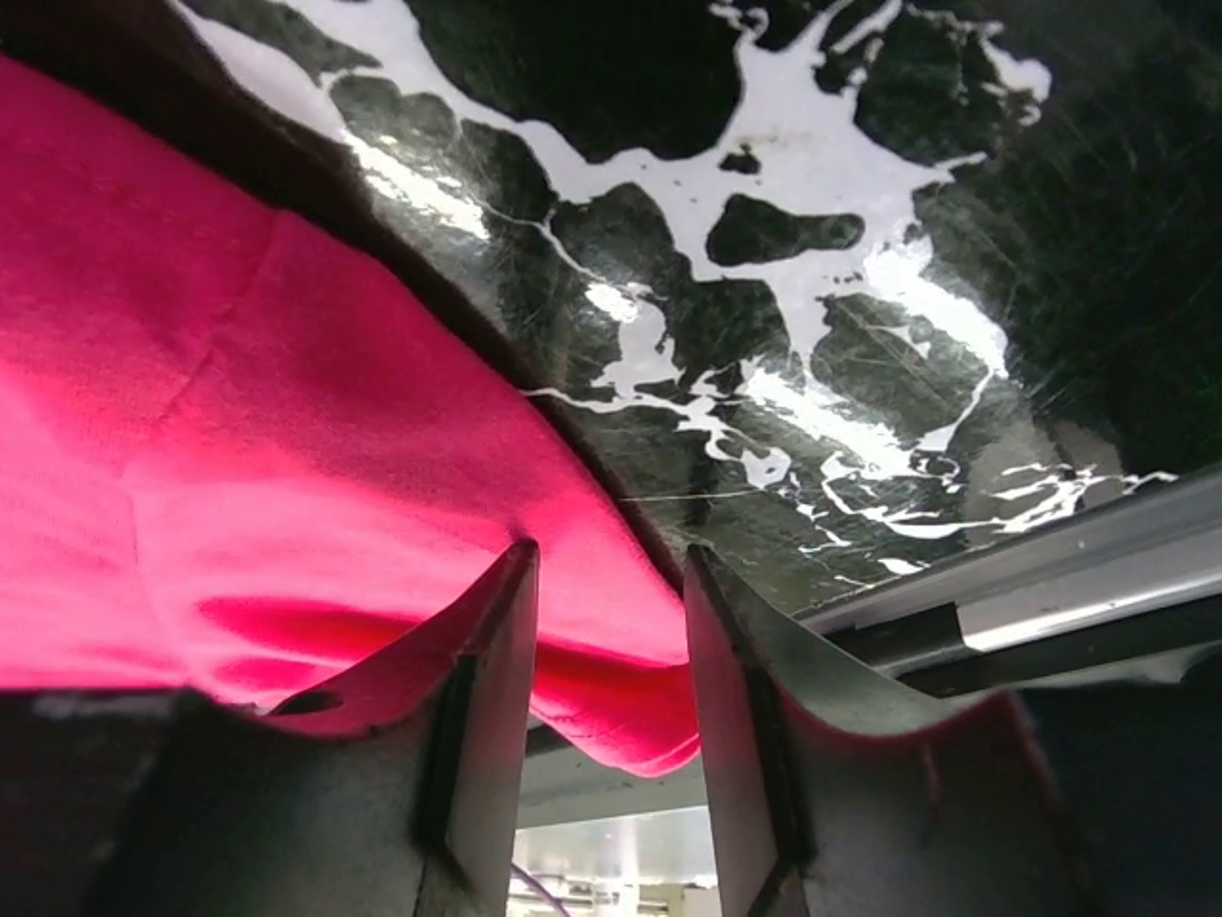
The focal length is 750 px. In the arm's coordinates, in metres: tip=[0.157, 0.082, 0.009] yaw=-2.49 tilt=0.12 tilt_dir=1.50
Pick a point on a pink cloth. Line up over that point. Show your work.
Pink cloth: pixel (260, 467)
Spot straight below the gripper: (610, 553)
Gap right in the picture ≈ -0.053 m
Gap up in the picture ≈ 0.039 m
Picture right, in the arm's axes = (cos(yaw), sin(yaw)) = (cos(-2.49), sin(-2.49)) = (-0.795, -0.606)
Picture up, in the arm's axes = (-sin(yaw), cos(yaw)) = (0.606, -0.795)
Move = gap right × picture right + gap up × picture up = -0.053 × (-0.795, -0.606) + 0.039 × (0.606, -0.795) = (0.066, 0.001) m
Goal = tip + move = (0.157, 0.082) + (0.066, 0.001) = (0.223, 0.083) m
Distance to move = √(0.066² + 0.001²) = 0.066 m
Lined up to begin with (within 0.02 m)? 0.066 ≥ 0.02, so no
